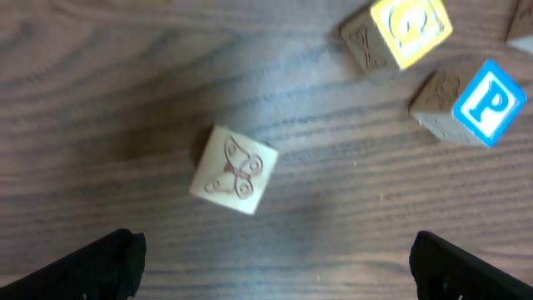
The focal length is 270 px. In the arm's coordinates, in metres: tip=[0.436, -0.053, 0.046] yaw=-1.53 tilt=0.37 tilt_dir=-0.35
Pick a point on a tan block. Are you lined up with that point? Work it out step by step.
Tan block: pixel (235, 169)
Going straight down, the gripper lands at: (251, 201)
Gap right in the image ≈ -0.009 m
Gap up in the image ≈ 0.023 m
Image right, in the arm's axes = (cos(yaw), sin(yaw)) = (cos(-1.53), sin(-1.53)) = (0.041, -0.999)
Image up, in the arm's axes = (-sin(yaw), cos(yaw)) = (0.999, 0.041)
Move = gap right × image right + gap up × image up = -0.009 × (0.041, -0.999) + 0.023 × (0.999, 0.041) = (0.023, 0.010) m
New position = tip + move = (0.436, -0.053) + (0.023, 0.010) = (0.459, -0.043) m
Length of the move = √(0.023² + 0.010²) = 0.025 m
Lined up (within 0.02 m)? 0.025 ≥ 0.02, so no
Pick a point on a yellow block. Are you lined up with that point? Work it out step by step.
Yellow block: pixel (407, 30)
Going straight down, the gripper lands at: (251, 201)
Gap right in the image ≈ 0.064 m
Gap up in the image ≈ 0.082 m
Image right, in the arm's axes = (cos(yaw), sin(yaw)) = (cos(-1.53), sin(-1.53)) = (0.041, -0.999)
Image up, in the arm's axes = (-sin(yaw), cos(yaw)) = (0.999, 0.041)
Move = gap right × image right + gap up × image up = 0.064 × (0.041, -0.999) + 0.082 × (0.999, 0.041) = (0.085, -0.061) m
New position = tip + move = (0.436, -0.053) + (0.085, -0.061) = (0.521, -0.114) m
Length of the move = √(0.085² + (-0.061)²) = 0.105 m
Lined up (within 0.02 m)? 0.105 ≥ 0.02, so no
